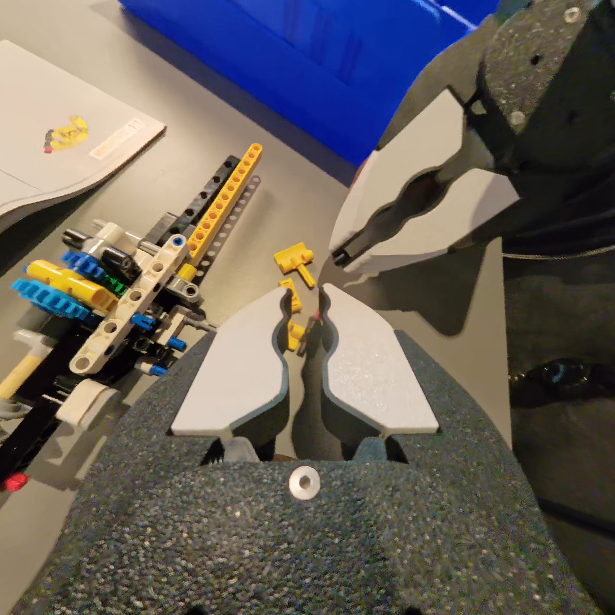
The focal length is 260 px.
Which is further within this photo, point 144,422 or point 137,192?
point 137,192

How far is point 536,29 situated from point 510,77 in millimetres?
19

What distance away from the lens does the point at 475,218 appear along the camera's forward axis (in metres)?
0.13

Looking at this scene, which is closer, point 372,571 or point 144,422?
point 372,571

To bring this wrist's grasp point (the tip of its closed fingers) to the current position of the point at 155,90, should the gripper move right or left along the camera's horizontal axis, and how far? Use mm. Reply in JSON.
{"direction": "left", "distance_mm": 121}

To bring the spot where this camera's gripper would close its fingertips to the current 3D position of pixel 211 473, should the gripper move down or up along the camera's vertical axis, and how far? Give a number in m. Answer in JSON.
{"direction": "down", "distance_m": 0.042}

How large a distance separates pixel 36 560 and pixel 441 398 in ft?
0.56

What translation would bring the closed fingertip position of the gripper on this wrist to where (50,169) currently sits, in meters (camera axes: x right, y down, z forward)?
(-0.157, -0.075, 0.014)

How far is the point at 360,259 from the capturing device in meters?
0.14

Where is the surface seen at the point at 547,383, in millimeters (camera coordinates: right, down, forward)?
(168, 53, 181)

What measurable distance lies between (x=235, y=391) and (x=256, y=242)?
129 millimetres

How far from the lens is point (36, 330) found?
0.295 ft

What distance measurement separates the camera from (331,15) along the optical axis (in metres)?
0.15

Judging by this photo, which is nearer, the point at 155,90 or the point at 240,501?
the point at 240,501

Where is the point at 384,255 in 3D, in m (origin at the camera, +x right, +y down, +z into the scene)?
(0.041, -0.028, 0.138)

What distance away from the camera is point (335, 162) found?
22.4 centimetres

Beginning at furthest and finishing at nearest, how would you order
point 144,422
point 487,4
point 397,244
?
point 487,4 > point 397,244 > point 144,422

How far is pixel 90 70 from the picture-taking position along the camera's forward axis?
19.9 centimetres

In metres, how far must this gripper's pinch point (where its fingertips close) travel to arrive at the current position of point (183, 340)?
0.08

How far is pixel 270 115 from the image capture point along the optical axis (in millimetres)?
226

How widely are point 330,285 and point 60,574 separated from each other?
0.11m

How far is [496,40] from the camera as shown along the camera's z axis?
11.4 centimetres

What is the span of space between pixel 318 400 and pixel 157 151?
20.8 centimetres

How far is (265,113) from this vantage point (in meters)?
0.23

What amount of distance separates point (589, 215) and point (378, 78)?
18.0cm

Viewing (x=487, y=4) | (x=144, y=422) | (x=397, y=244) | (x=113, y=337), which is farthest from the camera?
(x=487, y=4)

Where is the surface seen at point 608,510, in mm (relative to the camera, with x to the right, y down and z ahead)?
(166, 112, 142)
